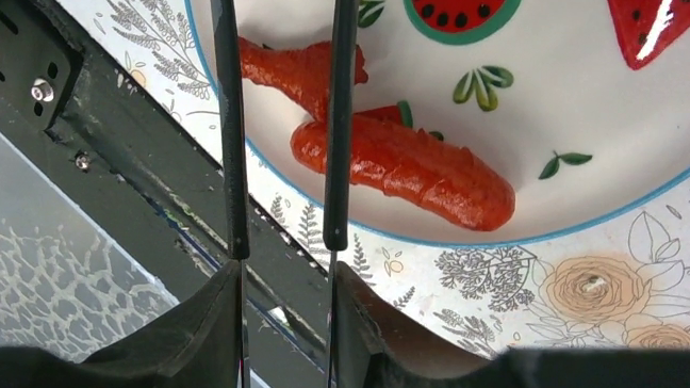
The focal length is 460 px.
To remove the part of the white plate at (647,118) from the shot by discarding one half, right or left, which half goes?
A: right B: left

A

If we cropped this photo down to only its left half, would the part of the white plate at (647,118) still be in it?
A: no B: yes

A

